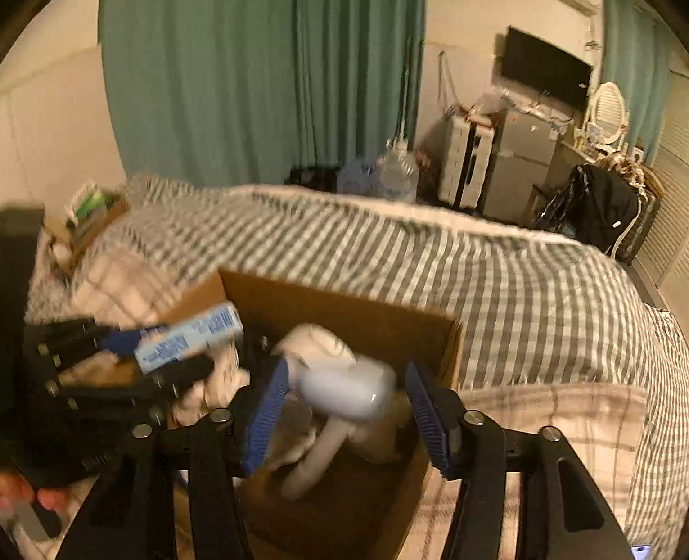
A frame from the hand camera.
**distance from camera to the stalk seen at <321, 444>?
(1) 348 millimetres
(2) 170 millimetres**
(2)

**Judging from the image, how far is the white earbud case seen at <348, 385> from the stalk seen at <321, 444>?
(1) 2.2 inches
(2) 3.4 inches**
(1)

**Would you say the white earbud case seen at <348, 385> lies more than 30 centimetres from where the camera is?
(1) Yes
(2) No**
(2)

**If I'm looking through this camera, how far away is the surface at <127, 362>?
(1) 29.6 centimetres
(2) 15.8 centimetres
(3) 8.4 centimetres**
(2)

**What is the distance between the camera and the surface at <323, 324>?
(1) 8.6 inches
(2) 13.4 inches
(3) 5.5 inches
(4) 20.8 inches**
(1)

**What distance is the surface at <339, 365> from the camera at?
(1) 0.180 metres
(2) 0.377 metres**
(1)

